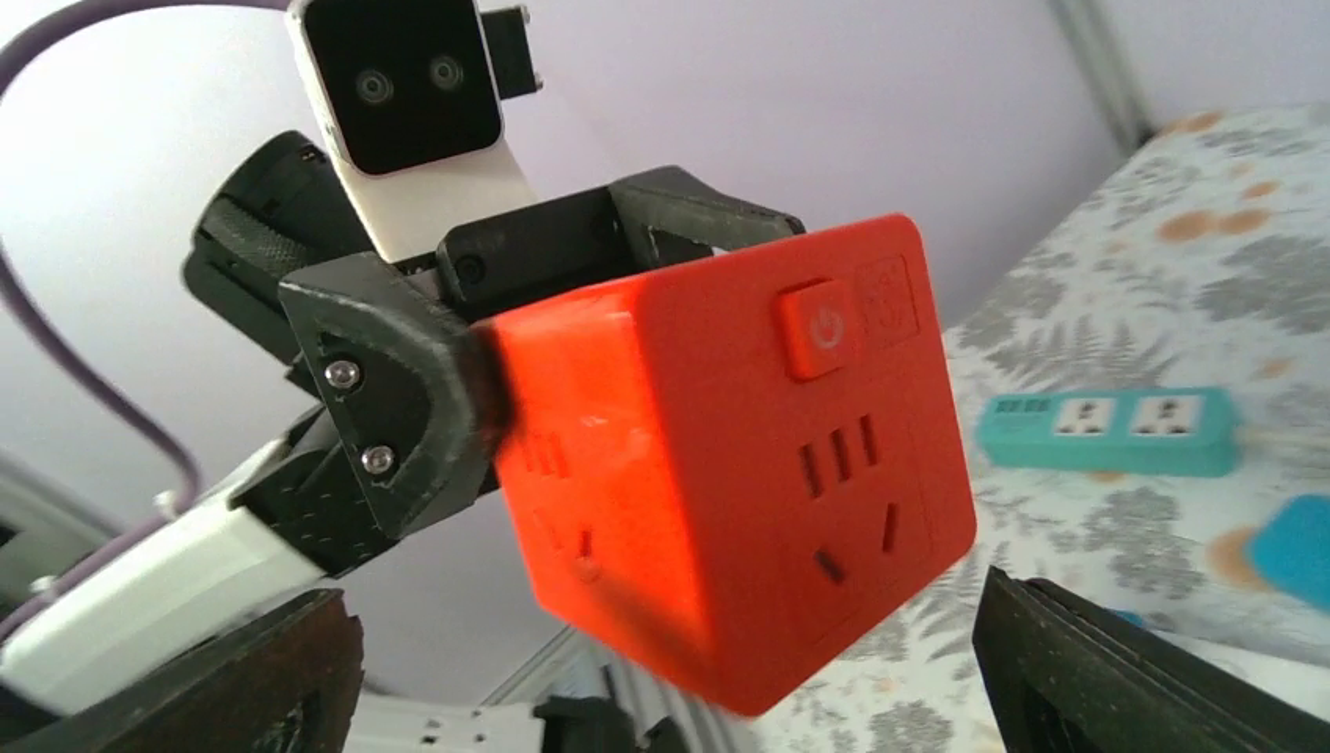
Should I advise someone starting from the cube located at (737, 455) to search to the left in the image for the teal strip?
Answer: no
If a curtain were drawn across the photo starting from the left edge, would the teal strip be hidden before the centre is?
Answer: no
